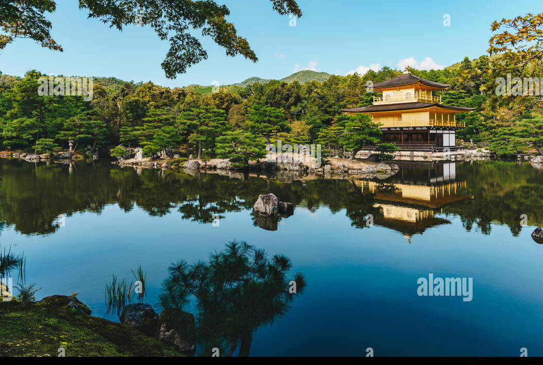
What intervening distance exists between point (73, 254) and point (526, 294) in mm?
10618

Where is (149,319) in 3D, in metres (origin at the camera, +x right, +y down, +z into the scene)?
(-1.89, 2.15, 5.25)

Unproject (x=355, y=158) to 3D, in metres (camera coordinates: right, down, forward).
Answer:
(8.11, -2.33, 30.70)

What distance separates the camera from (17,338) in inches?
142

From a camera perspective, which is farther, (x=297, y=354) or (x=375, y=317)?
(x=375, y=317)

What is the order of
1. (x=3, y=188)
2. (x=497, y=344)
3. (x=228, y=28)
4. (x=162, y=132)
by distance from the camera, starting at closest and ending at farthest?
1. (x=497, y=344)
2. (x=228, y=28)
3. (x=3, y=188)
4. (x=162, y=132)

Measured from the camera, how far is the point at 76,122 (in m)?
37.0

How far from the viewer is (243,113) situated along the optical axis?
137 feet

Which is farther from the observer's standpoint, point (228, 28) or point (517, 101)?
point (228, 28)

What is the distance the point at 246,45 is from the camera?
779 centimetres

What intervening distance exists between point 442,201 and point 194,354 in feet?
42.9

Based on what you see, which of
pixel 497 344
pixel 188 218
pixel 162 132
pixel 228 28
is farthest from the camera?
pixel 162 132

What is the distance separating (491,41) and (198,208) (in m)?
12.2

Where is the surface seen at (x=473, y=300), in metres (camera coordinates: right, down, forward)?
(3.88, 2.25, 5.98)

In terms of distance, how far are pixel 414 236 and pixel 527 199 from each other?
8175mm

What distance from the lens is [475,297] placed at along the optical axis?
19.9 feet

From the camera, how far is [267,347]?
4.89 metres

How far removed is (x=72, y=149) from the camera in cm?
3910

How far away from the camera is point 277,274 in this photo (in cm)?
474

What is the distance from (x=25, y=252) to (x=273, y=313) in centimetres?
797

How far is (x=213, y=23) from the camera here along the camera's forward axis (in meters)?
7.31

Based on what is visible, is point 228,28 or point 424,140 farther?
point 424,140

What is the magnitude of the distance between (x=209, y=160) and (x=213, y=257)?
26716mm
